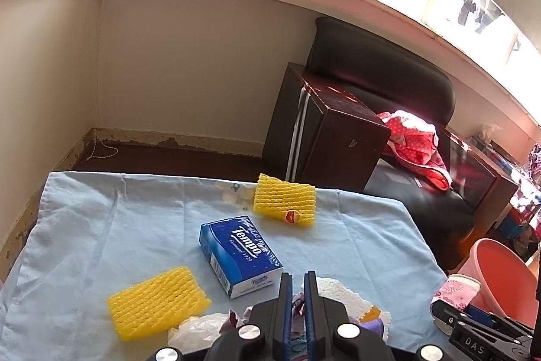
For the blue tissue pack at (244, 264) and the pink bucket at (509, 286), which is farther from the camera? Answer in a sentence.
From the camera's viewpoint, the farther of the blue tissue pack at (244, 264) and the pink bucket at (509, 286) is the pink bucket.
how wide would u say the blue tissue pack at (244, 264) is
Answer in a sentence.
The physical width of the blue tissue pack at (244, 264) comes out to 5.5 cm.
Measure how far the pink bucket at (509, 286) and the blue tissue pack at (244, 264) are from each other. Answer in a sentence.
The direct distance between the pink bucket at (509, 286) and the blue tissue pack at (244, 264) works out to 49.2 cm.
